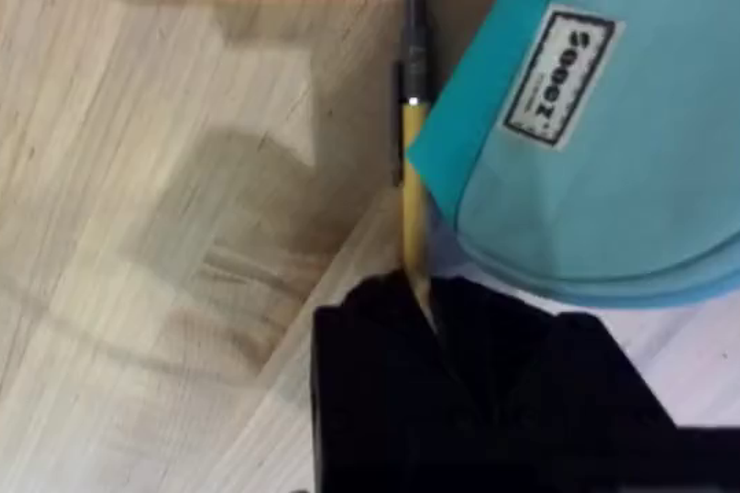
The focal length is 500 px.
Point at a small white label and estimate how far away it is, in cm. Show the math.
Position in the image: (567, 54)
Endpoints: (527, 59), (590, 89)
Apparent span = sqrt((590 - 527)^2 + (89 - 59)^2) = 70 px
Actual span ≈ 1.9 cm
Distance = focal length * actual span / apparent span = 500 * 1.9 / 70 = 13.6 cm
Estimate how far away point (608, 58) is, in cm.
12.4
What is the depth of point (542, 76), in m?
0.14
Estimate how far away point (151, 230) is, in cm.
19.2
